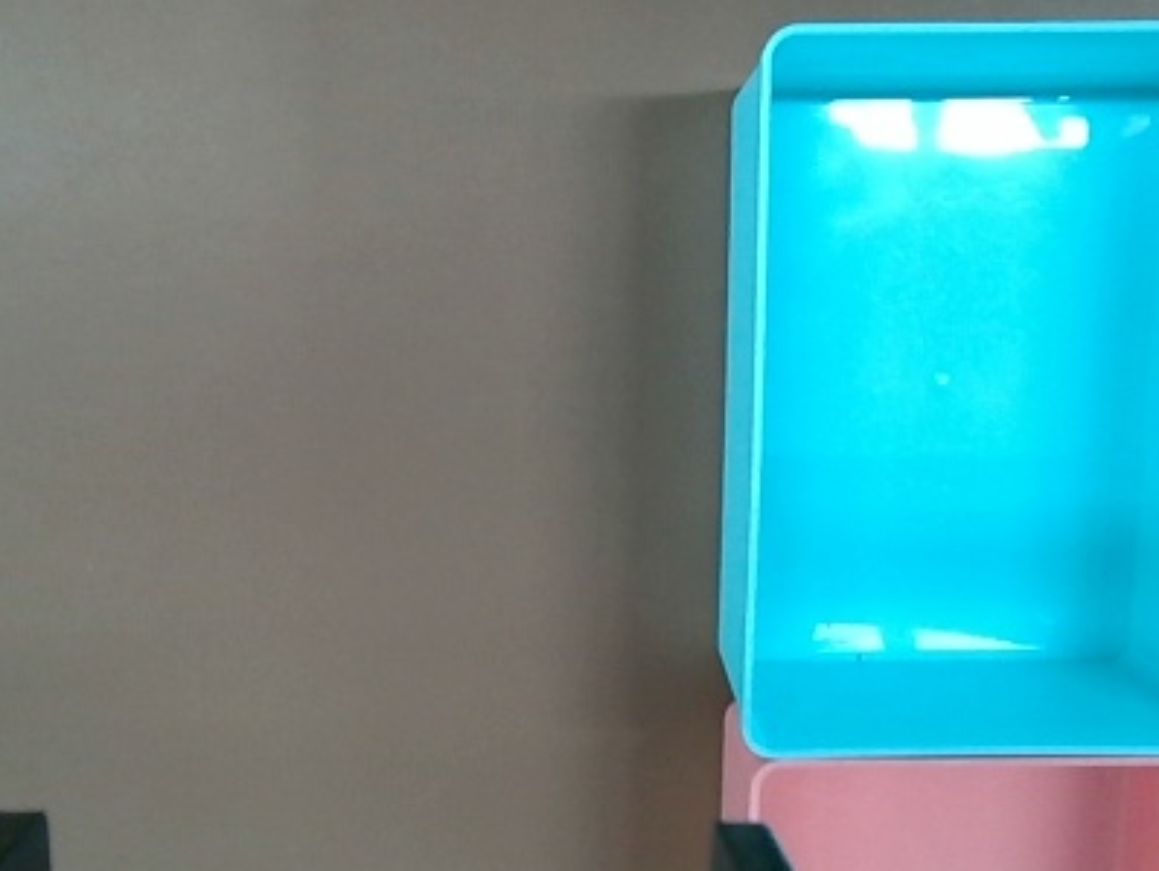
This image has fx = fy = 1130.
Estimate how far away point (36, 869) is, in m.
0.148
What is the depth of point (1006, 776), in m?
0.613
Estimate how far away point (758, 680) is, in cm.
58.1
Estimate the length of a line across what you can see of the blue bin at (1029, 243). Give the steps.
True size ≈ 32.4 cm
Edge pixels: (1019, 753), (1039, 25)
Size in pixels = √((1039 − 1019)² + (753 − 25)²) = 728 px
